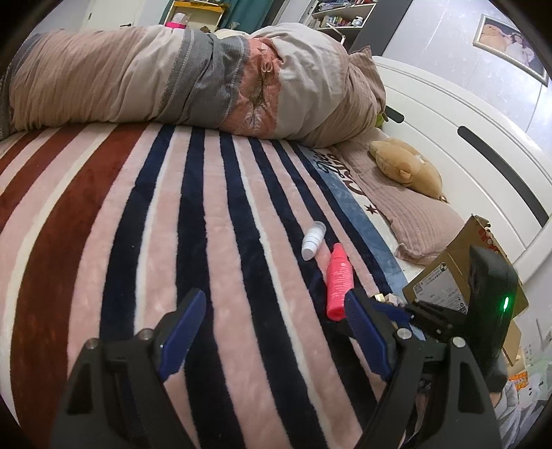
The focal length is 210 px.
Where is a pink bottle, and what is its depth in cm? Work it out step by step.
Location: (340, 268)
Opposite edges: (326, 282), (353, 282)
Apparent span = 353 - 326 = 27 px
Actual span ≈ 3.2 cm
Distance = focal length * actual span / apparent span = 210 * 3.2 / 27 = 24.9 cm
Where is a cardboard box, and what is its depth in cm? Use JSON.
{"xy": [441, 284], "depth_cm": 23.2}
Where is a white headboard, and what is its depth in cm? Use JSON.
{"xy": [440, 123], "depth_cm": 61.8}
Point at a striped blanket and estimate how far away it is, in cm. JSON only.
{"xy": [116, 219], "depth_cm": 18.7}
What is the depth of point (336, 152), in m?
0.643
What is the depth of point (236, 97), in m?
0.384
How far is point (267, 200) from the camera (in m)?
0.325
